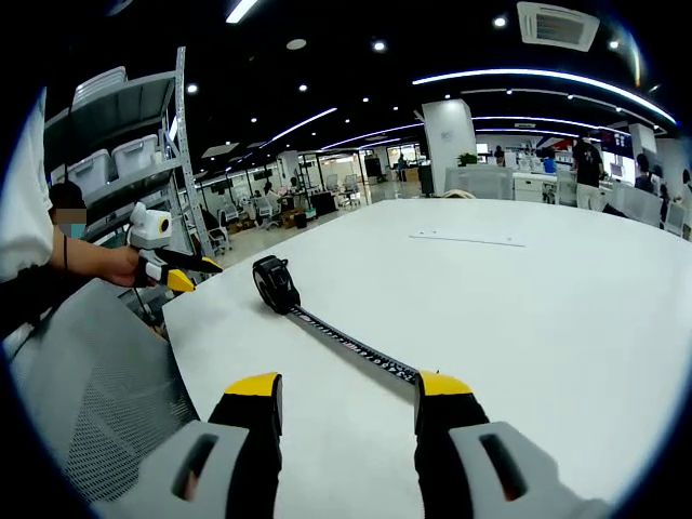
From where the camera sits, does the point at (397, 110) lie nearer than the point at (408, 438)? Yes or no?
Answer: no
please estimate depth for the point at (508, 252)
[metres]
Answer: 0.386
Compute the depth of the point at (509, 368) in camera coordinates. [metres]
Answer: 0.168
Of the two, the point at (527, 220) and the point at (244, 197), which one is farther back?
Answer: point at (244, 197)
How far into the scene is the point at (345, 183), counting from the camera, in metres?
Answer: 5.263
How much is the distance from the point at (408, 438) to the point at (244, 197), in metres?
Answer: 6.068
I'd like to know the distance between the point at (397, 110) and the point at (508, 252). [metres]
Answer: 5.977
